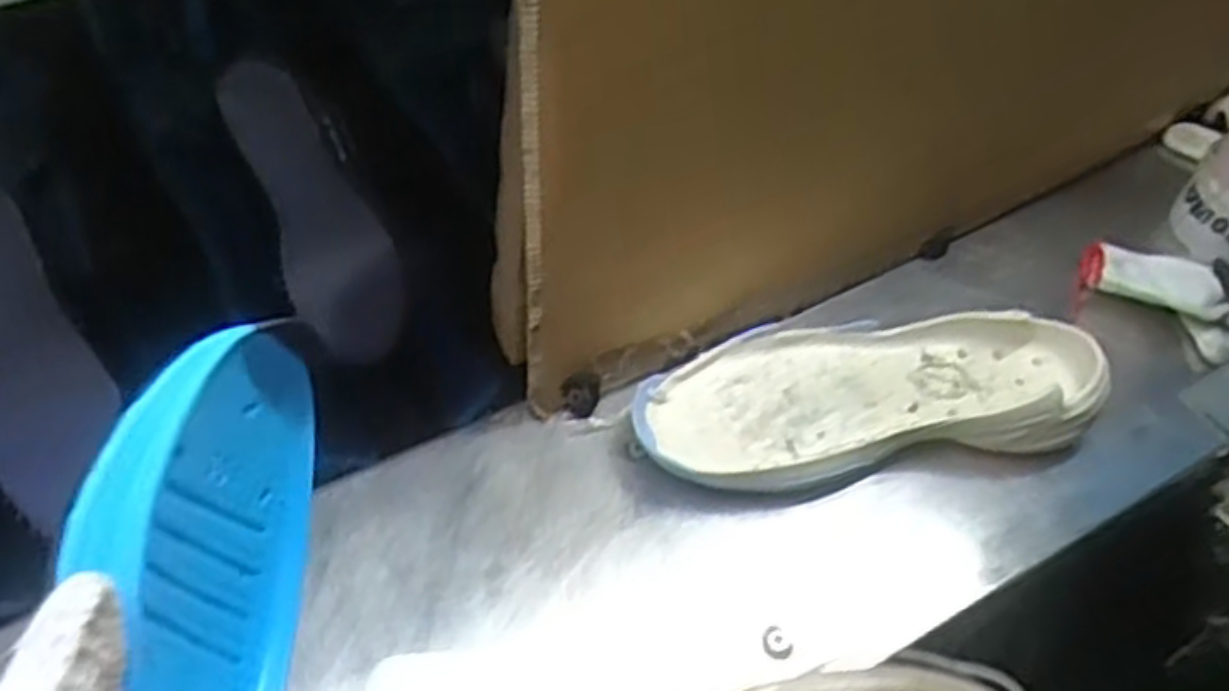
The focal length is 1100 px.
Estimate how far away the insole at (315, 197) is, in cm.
73.2
